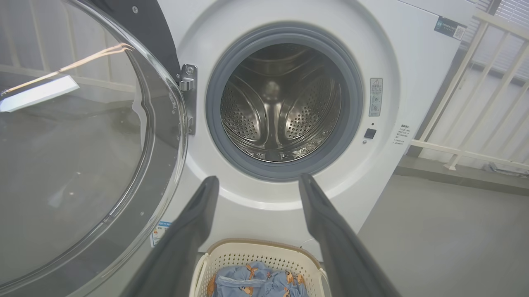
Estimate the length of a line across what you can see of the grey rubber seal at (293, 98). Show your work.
Physical size ≈ 30.8 cm
Edges: (208, 125), (359, 78)
Size in pixels = √((359 - 208)² + (125 - 78)²) = 158 px
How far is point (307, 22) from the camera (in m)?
0.34
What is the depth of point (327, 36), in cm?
35.3
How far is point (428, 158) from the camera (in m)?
1.38
